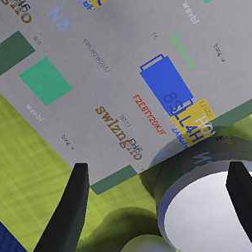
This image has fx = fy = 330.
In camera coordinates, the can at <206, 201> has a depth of 198 millimetres.
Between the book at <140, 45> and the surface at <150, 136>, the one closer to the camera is the book at <140, 45>.
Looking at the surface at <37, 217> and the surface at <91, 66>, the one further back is the surface at <37, 217>.
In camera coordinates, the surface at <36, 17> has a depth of 166 millimetres.
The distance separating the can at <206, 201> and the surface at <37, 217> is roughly 129 millimetres.
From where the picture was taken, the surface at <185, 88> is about 185 millimetres away.
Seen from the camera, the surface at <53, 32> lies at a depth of 170 millimetres.
